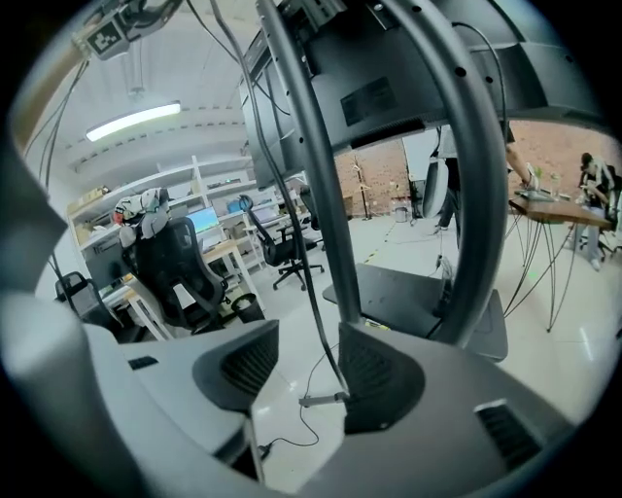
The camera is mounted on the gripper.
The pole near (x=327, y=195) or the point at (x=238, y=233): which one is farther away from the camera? point at (x=238, y=233)
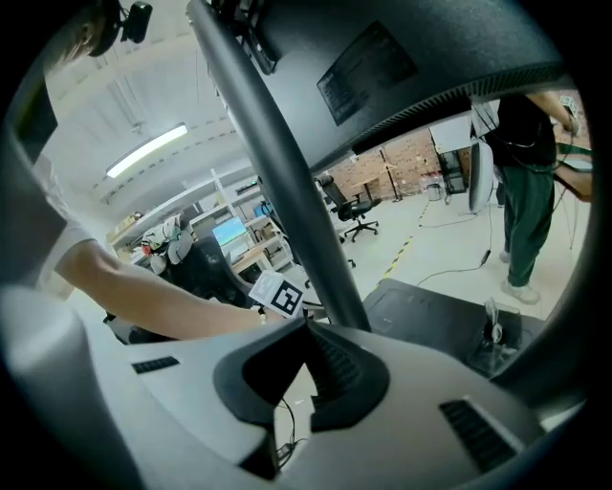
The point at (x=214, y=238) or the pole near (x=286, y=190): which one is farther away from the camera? point at (x=214, y=238)
